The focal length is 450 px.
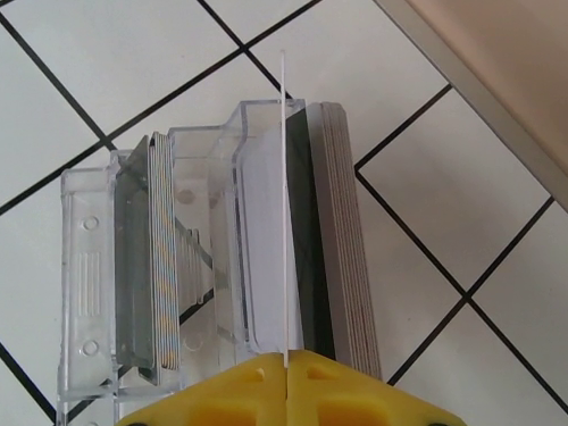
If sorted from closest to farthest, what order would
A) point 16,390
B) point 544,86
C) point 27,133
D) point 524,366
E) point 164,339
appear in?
point 164,339
point 16,390
point 27,133
point 524,366
point 544,86

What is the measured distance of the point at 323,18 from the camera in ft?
0.953

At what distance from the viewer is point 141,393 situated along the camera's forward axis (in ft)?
0.682

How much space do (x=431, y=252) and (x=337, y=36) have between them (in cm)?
14.8

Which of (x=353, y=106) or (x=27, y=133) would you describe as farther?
(x=353, y=106)

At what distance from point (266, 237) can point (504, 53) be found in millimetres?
242

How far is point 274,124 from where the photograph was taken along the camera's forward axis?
154 millimetres

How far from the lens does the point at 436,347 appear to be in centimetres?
25.2

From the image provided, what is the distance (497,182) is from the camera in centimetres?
28.8

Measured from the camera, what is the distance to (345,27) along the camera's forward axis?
0.292m

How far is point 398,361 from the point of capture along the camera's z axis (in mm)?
245

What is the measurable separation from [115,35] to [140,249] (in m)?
0.158

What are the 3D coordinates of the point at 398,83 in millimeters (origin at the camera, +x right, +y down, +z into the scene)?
(74, -84, 291)

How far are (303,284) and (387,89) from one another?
0.636 ft

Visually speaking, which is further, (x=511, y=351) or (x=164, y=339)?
(x=511, y=351)

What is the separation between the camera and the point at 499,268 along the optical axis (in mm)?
273

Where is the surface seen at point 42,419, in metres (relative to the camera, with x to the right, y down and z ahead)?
(-0.110, 0.095, 0.202)

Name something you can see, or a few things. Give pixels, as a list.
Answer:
- clear tray (84, 266)
- greyish card (284, 220)
